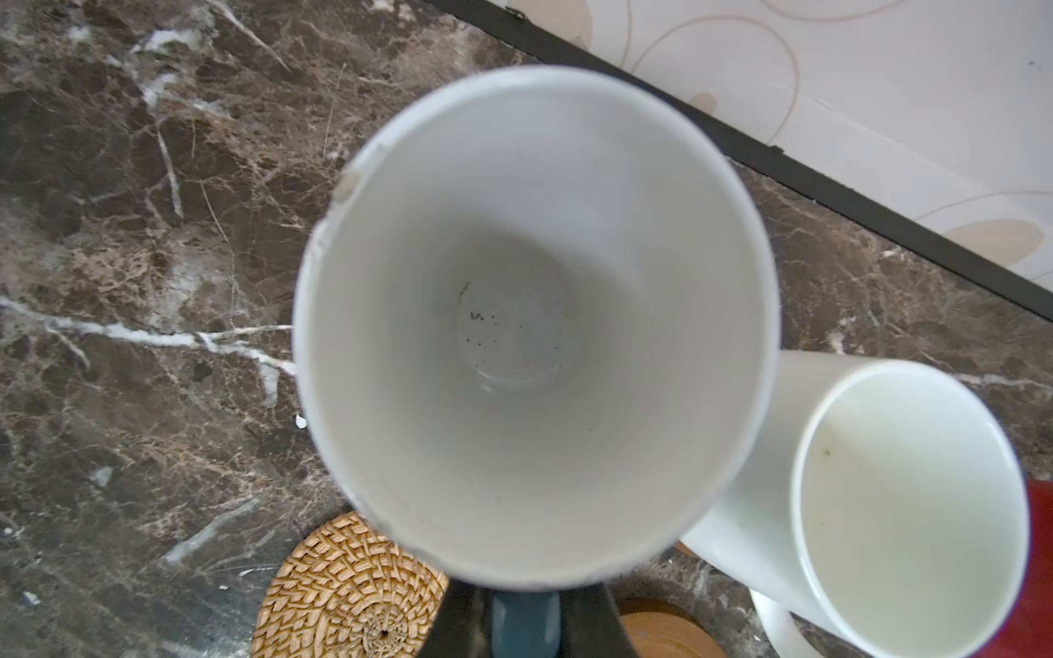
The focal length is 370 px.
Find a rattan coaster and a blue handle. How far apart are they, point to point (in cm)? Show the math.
Rattan coaster: pixel (352, 597), depth ≈ 16.7 cm
Blue handle: pixel (524, 613), depth ≈ 6.3 cm
Offset in the image plane ≈ 10.3 cm
Depth offset = 16.7 - 6.3 = 10.4 cm
Distance = √(offset in the image plane² + depth offset²) = √(10.3² + 10.4²) = 14.6 cm
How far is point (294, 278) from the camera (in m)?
0.18
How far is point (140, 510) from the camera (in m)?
0.16
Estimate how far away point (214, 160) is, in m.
0.18
